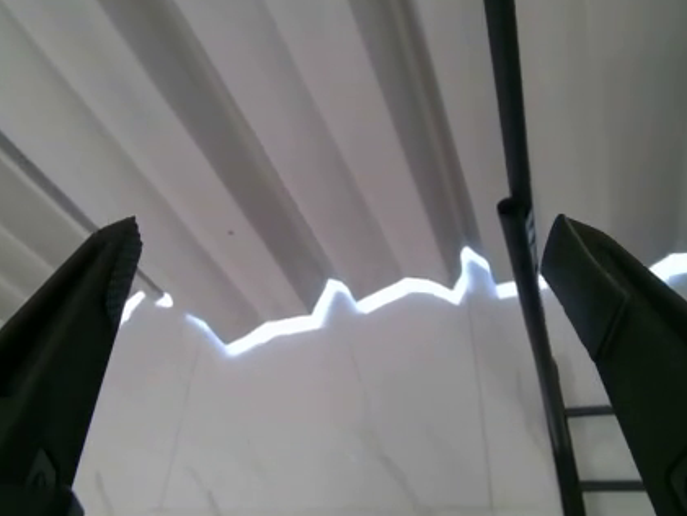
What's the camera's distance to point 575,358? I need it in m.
Maybe 1.148 meters.
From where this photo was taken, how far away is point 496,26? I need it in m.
Its depth is about 0.354 meters.
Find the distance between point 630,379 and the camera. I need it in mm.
The depth is 178 millimeters.
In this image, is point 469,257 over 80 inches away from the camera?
no
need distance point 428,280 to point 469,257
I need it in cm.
10.9 centimeters or so.
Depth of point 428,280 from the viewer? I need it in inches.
51.2 inches from the camera.
